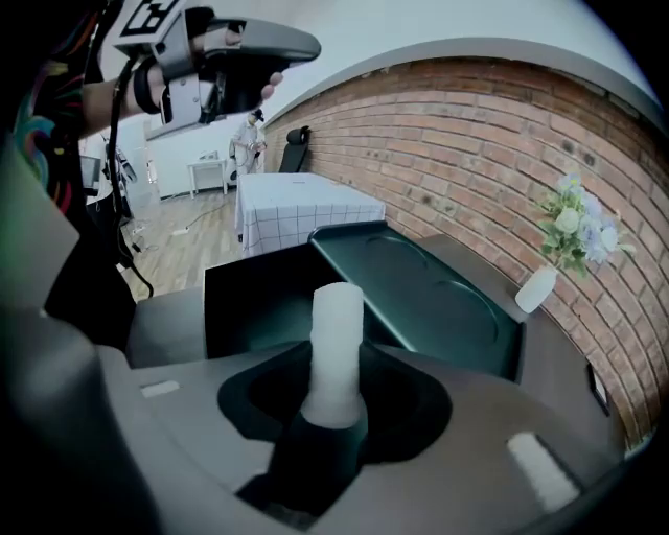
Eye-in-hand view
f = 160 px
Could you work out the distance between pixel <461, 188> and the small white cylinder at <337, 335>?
0.602 metres
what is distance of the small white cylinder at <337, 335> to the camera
0.095 metres
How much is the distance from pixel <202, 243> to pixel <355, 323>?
1.929 metres
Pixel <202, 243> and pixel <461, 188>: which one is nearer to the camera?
pixel <461, 188>
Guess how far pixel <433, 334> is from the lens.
0.100 metres
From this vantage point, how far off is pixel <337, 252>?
0.168 metres
